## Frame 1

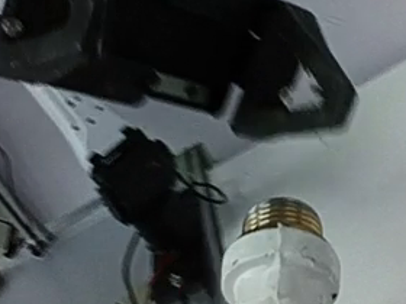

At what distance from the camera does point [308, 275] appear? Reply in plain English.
The depth is 3.8 inches.
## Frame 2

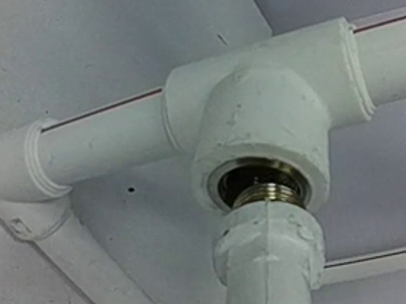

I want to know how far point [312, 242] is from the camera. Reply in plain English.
Roughly 4.3 inches from the viewpoint.
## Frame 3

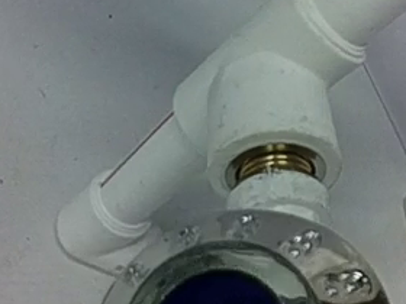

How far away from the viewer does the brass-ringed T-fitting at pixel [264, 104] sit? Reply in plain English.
5.2 inches, roughly.
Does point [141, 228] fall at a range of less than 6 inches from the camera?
no
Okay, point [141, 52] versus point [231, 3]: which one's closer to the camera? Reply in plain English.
Pretty sure it's point [141, 52].
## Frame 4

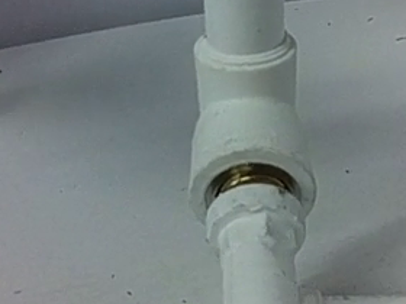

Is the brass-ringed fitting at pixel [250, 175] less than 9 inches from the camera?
yes
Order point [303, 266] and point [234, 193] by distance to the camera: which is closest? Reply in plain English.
Point [234, 193] is closer to the camera.
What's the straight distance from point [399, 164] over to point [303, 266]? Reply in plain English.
Best guess: 5.1 inches.
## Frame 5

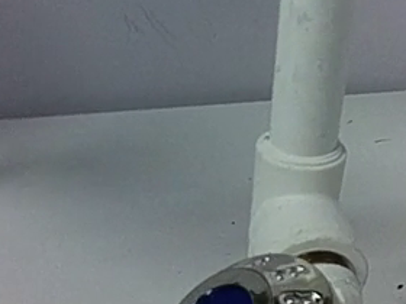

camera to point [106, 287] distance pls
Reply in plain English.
14.0 inches or so.
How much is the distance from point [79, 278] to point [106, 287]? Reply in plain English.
I get 0.9 inches.
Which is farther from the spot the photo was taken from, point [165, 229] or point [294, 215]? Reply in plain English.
I think point [165, 229].
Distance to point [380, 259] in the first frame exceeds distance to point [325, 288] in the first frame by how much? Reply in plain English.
Point [380, 259] in the first frame is 13.1 inches farther back.
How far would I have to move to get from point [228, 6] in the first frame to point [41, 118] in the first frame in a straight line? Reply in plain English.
approx 22.3 inches
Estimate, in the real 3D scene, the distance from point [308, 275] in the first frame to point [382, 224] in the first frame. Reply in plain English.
Straight line: 15.8 inches.
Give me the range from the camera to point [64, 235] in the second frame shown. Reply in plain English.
Looks like 9.2 inches.
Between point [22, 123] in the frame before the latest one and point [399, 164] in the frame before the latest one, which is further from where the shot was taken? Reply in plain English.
I'd go with point [22, 123] in the frame before the latest one.
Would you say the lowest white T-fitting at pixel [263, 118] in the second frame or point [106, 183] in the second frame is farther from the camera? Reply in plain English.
Point [106, 183] in the second frame, I'd say.
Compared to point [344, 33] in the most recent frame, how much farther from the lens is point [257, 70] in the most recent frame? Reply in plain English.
Estimated 21.6 inches.
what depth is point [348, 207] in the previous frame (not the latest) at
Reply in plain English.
Looks like 13.4 inches.
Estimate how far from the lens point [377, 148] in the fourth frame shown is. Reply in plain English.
Roughly 15.4 inches.
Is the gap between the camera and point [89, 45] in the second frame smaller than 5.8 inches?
no
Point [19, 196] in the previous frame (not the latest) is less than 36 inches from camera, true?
yes
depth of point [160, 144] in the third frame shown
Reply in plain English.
Looks like 7.5 inches.
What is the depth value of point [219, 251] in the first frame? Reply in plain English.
It's about 22.7 inches away.
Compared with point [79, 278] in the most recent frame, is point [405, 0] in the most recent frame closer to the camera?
no
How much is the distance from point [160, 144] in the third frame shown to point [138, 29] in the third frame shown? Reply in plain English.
Straight line: 8.5 inches.
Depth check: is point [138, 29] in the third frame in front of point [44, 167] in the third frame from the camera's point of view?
no
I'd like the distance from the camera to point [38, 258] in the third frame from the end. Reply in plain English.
Point [38, 258] in the third frame from the end sits about 9.3 inches away.
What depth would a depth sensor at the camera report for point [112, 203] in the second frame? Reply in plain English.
Estimated at 12.5 inches.
